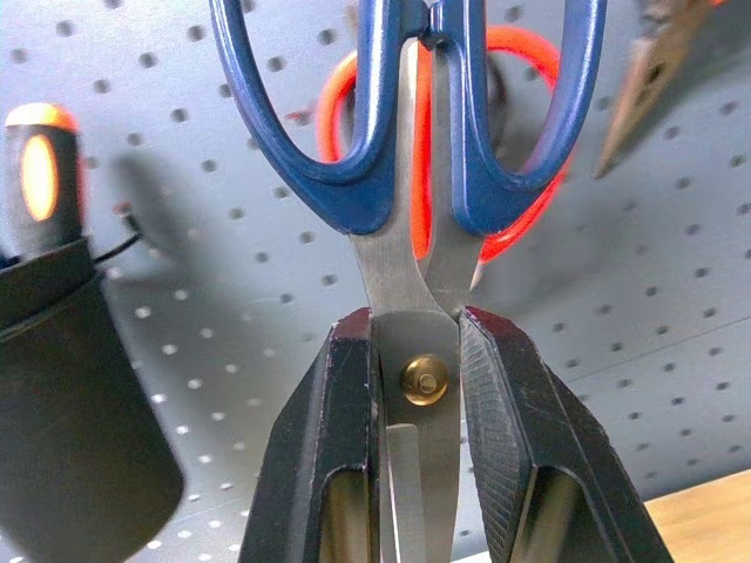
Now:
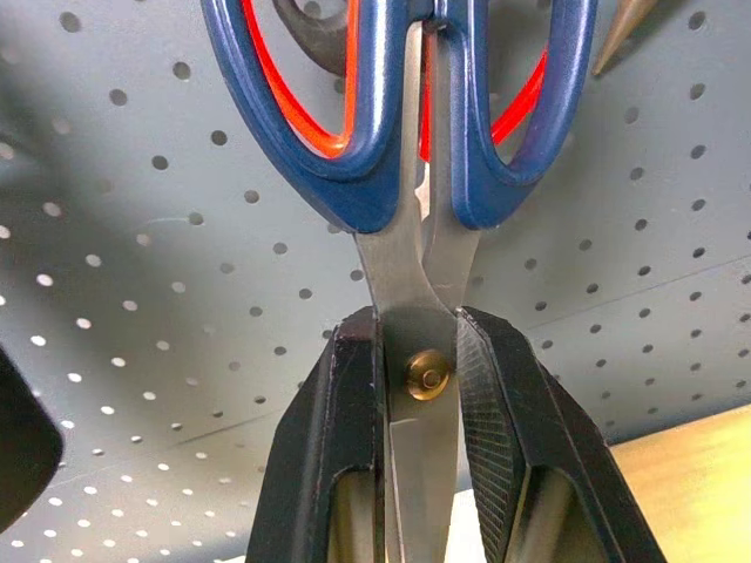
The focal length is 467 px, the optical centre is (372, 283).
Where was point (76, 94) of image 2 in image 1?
[206, 212]
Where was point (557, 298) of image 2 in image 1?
[586, 356]
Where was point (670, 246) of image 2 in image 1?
[682, 308]
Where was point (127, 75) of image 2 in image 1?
[240, 198]
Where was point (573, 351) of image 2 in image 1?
[606, 404]
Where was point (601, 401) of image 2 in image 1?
[638, 452]
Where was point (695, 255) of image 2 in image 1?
[706, 315]
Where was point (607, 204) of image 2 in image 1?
[619, 275]
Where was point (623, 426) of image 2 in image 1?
[665, 477]
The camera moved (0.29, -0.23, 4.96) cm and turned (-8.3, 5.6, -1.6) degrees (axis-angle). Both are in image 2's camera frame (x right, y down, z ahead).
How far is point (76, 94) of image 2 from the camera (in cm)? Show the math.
Match in image 1: (206, 212)
Lens distortion: small
With the camera's turn undone = (206, 212) rotated by (8.3, -5.6, 1.6) degrees = (149, 130)
Disparity in x = 149 - 76 = 73 px
Pixels from centre = 149 - 372 = -223 px
Depth = (focal length · move right - pixels from centre · move ahead) / disparity = (467 · 0.29 - (-223) · 4.96) / 73 = (135.43 - (-1106.08)) / 73 = 1241.51 / 73 = 17.0 cm
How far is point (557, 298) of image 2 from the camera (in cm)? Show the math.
Match in image 1: (586, 356)
Lens distortion: small
With the camera's turn undone = (586, 356) rotated by (8.3, -5.6, 1.6) degrees = (530, 291)
Disparity in x = 530 - 557 = -27 px
Pixels from centre = 530 - 372 = 158 px
Depth = (focal length · move right - pixels from centre · move ahead) / disparity = (467 · 0.29 - 158 · 4.96) / (-27) = (135.43 - 783.68) / (-27) = -648.25 / (-27) = 24.0 cm
